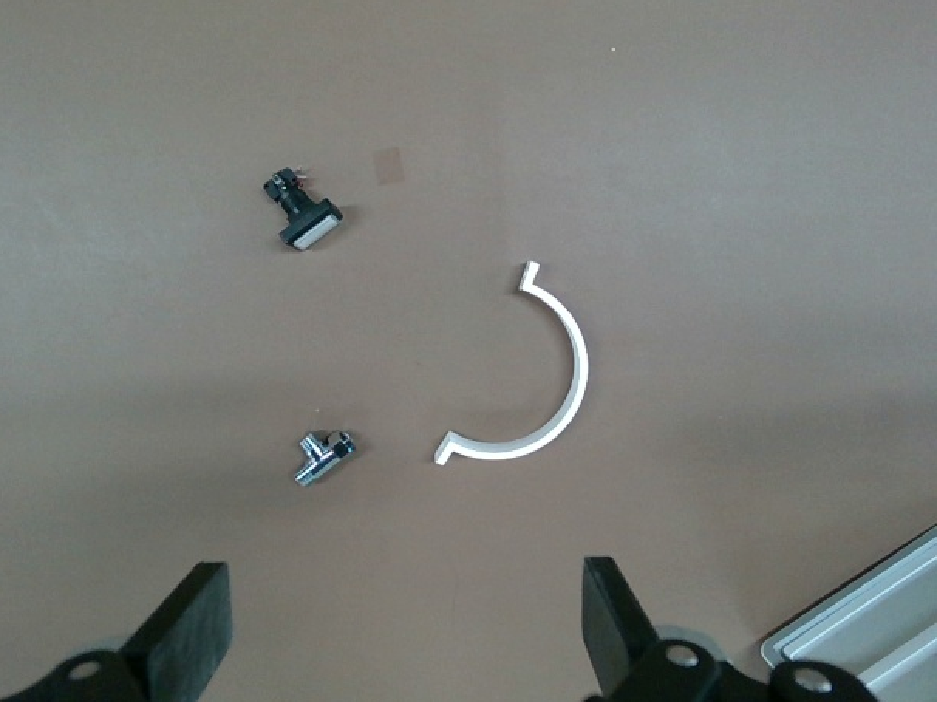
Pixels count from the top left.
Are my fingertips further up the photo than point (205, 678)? Yes.
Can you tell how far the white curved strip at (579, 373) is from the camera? I'd estimate 525 millimetres.
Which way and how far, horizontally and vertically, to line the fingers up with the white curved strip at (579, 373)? Move the gripper 125 millimetres to the right and 7 millimetres up.
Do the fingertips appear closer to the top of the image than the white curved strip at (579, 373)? No.
